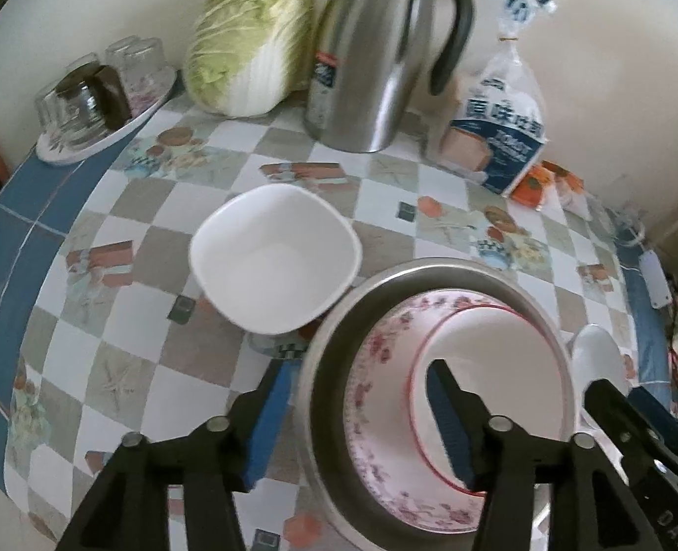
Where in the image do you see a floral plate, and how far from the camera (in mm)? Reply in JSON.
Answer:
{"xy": [382, 349], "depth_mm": 201}

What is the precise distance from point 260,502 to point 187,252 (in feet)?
0.73

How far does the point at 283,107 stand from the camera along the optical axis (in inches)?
14.91

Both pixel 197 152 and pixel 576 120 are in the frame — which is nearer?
pixel 197 152

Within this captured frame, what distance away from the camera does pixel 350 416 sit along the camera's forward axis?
0.541ft

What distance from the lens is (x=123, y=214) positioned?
0.26 m

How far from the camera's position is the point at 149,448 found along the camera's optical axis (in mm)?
62

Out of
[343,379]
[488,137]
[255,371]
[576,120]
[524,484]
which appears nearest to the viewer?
[524,484]

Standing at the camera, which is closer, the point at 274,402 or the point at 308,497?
the point at 274,402

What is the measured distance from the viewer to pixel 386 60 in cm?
25.2

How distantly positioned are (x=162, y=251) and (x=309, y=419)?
206 mm

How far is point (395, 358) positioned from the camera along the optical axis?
0.685 feet

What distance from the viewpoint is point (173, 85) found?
0.37 m

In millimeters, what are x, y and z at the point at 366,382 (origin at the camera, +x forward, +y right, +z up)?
(187, 17, -69)

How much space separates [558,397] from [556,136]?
0.47m

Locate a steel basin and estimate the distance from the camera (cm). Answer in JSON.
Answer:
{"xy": [318, 384], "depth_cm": 17.0}

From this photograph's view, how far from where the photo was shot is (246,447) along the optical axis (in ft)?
0.22

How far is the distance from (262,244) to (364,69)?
207mm

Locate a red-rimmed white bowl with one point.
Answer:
(501, 359)

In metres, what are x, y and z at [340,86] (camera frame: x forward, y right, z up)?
(0.279, -0.001, 0.203)

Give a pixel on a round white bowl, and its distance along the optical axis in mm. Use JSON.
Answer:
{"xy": [599, 354], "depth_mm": 236}

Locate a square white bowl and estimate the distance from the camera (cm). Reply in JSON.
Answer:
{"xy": [274, 256], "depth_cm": 26.4}
